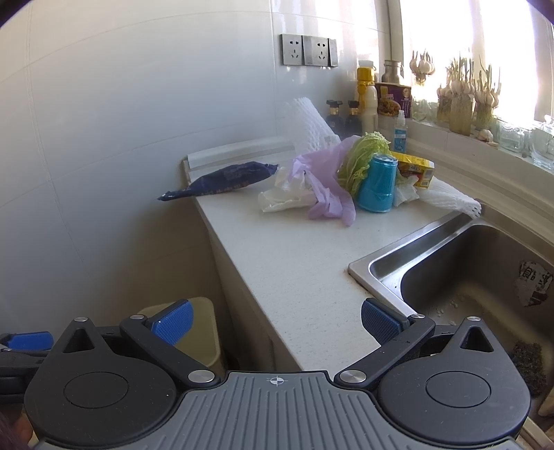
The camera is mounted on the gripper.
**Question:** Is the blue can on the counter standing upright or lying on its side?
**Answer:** The blue can is standing upright.

**Question:** Give me the range from the camera to the steel sink @ (388, 263). I need it in meters.
**Answer:** 0.292m

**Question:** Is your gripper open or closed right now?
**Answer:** It is open.

**Question:** Are the camera and the limp lilac plastic bag @ (329, 194) separated by more than 0.16m?
**Answer:** yes

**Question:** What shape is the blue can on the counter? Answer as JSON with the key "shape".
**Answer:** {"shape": "cylinder"}

